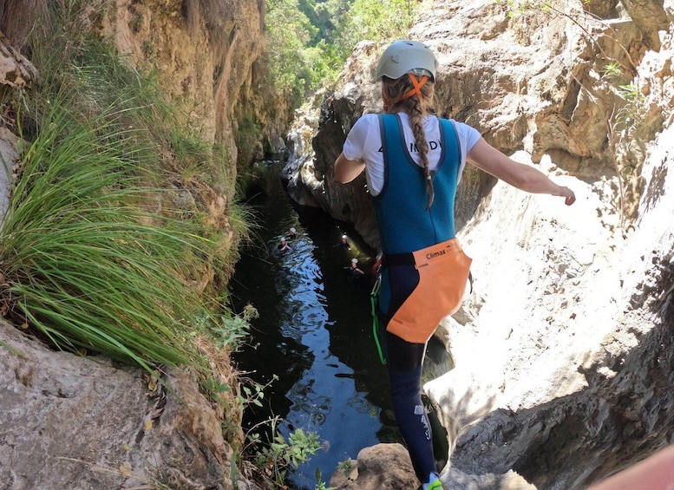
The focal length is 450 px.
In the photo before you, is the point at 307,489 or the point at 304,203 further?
the point at 304,203

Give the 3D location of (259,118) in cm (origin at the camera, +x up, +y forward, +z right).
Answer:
(710, 2541, -433)

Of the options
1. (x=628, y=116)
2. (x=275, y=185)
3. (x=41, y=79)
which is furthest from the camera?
(x=275, y=185)

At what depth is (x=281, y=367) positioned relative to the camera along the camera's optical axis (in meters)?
8.48

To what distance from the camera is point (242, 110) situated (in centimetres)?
2058

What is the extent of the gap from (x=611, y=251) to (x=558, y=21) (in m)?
3.83

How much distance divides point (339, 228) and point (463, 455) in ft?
41.0

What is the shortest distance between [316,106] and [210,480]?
24.2m

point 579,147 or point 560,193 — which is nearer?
point 560,193

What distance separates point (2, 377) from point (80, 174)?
1252 mm

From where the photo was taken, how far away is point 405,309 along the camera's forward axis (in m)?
2.15

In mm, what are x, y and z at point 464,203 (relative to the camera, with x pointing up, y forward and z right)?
(790, 8602, 2420)

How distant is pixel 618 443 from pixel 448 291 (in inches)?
91.6

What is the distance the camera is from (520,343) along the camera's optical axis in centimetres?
492

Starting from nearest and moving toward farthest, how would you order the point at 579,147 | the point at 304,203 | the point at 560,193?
the point at 560,193
the point at 579,147
the point at 304,203

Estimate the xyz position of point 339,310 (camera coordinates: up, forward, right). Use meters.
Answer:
(-1.53, 10.49, 0.06)

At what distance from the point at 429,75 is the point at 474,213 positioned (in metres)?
6.26

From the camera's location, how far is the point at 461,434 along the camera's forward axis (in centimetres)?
411

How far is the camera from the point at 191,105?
341 inches

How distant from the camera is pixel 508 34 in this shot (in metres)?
8.88

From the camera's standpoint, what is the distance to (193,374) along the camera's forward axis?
2.46 meters

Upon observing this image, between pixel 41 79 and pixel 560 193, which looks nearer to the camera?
pixel 560 193

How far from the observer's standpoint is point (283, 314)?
10.4 metres
